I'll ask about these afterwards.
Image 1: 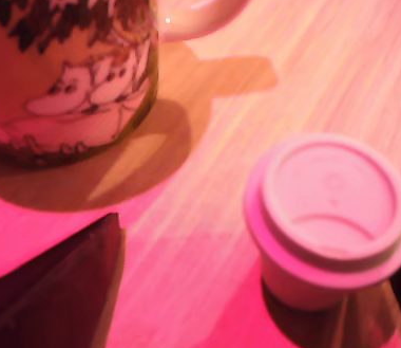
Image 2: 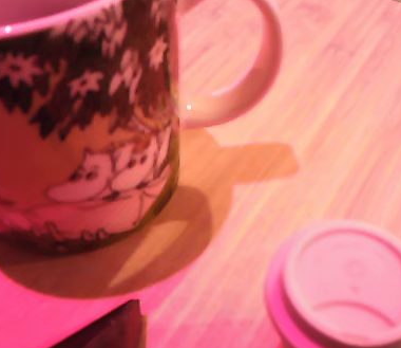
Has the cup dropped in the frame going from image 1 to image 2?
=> yes
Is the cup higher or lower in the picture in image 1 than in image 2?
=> higher
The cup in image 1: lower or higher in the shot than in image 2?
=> higher
